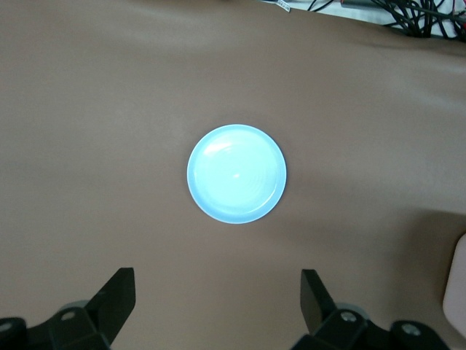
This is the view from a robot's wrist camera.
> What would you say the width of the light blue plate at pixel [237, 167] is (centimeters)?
That'd be about 18.5 cm.
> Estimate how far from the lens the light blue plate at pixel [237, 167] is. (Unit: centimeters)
Around 53.9 cm.
